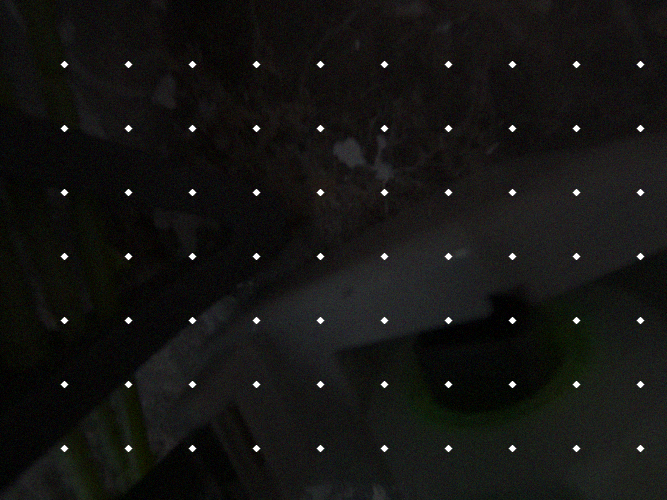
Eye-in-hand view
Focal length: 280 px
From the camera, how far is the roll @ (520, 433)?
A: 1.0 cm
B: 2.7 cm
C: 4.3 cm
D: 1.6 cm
C
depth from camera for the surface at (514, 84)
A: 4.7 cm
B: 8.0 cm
B
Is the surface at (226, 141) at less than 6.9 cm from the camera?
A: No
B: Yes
A
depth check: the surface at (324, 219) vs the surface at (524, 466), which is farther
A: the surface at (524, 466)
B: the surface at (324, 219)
B
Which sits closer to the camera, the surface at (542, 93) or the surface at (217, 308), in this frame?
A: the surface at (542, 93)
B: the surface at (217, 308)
A
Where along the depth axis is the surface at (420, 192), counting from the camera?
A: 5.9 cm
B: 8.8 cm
B
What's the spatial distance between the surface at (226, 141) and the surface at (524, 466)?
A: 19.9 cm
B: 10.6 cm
B
